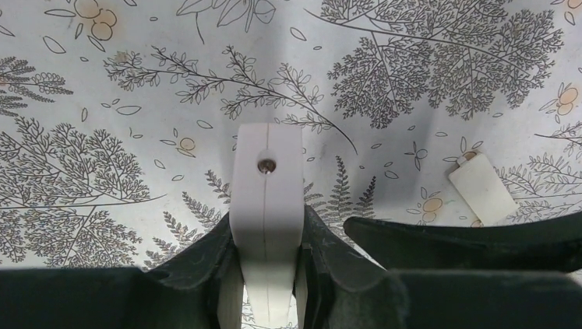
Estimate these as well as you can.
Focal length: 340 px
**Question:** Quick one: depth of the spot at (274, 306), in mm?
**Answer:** I'd say 155mm.

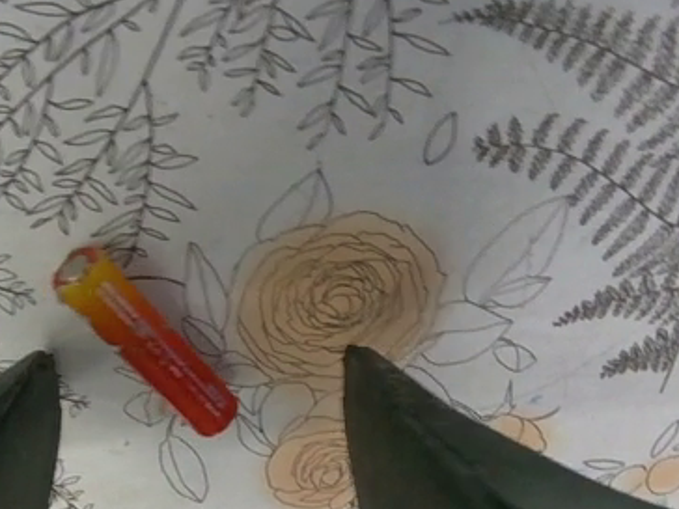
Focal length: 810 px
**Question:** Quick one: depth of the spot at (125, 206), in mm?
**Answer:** I'd say 131mm.

